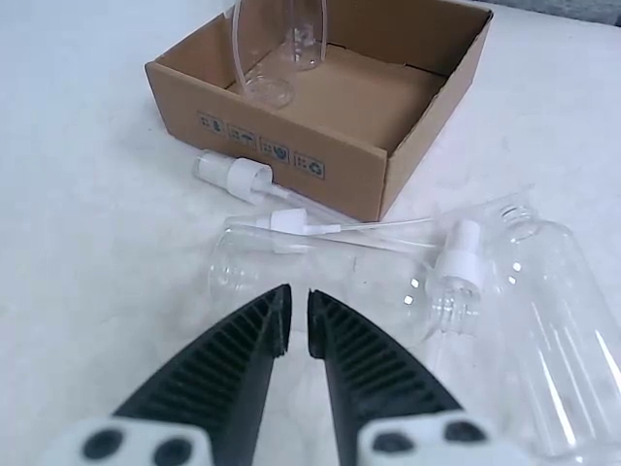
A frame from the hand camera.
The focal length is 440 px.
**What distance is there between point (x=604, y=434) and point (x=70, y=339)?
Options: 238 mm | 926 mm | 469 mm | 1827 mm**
238 mm

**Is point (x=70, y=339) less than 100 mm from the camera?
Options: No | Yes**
No

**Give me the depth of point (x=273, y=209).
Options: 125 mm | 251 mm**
251 mm

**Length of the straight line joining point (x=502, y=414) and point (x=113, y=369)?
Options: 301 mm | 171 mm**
171 mm

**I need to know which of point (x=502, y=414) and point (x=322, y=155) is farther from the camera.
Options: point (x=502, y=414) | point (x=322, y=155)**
point (x=322, y=155)

